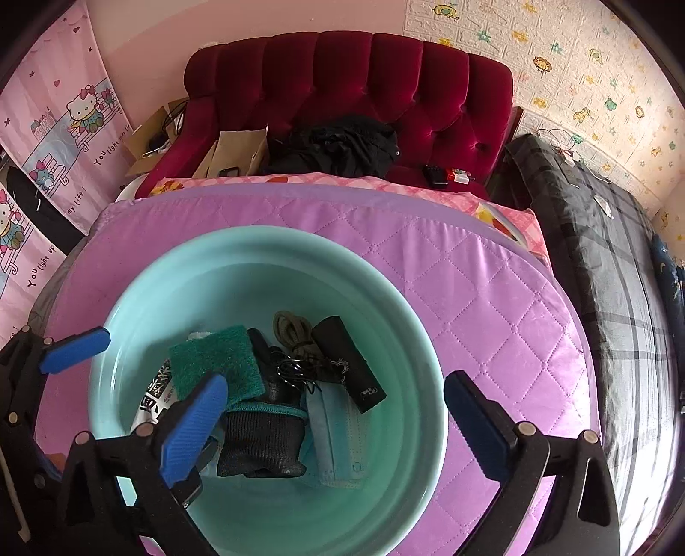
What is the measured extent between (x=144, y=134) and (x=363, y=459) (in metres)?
1.372

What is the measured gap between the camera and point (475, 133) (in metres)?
0.727

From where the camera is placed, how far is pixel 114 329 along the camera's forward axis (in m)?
0.159

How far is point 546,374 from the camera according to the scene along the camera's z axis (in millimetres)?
213

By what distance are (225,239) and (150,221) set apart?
0.791 ft

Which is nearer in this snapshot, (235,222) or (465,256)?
(465,256)

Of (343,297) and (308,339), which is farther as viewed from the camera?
(308,339)

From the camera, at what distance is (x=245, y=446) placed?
0.135 meters

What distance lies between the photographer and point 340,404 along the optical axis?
18.8 centimetres

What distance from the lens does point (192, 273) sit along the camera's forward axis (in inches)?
7.74

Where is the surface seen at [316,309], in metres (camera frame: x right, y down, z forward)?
(-0.018, 0.010, 0.213)

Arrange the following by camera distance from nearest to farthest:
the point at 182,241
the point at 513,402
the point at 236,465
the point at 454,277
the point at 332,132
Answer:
the point at 236,465
the point at 513,402
the point at 454,277
the point at 182,241
the point at 332,132

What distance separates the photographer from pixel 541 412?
0.197 meters

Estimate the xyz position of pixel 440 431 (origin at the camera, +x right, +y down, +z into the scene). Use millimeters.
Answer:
(59, 77, 128)

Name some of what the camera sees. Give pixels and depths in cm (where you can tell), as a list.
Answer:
- teal basin (411, 325): 15.6 cm
- blue face mask (338, 432): 17.0 cm
- dark plaid cover (600, 240)
- black case (349, 364): 18.6 cm
- olive cord (293, 327)
- black glove (261, 445): 13.5 cm

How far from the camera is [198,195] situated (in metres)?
0.328

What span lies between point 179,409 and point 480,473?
0.836 ft

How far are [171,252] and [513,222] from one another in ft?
1.457
